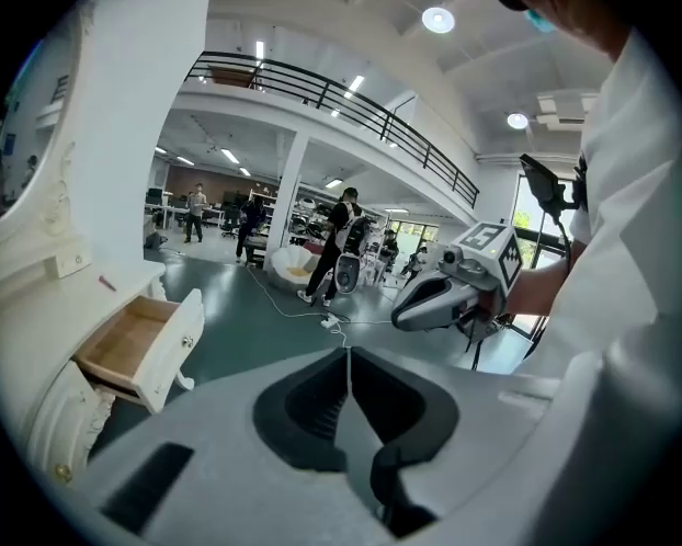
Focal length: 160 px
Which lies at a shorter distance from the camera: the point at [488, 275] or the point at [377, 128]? the point at [488, 275]
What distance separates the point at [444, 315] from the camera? about 0.17 metres
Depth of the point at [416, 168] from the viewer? about 3.12 metres
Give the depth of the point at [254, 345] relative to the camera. about 1.26 metres
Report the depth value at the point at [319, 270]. about 2.19 metres
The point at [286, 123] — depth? about 2.01 metres
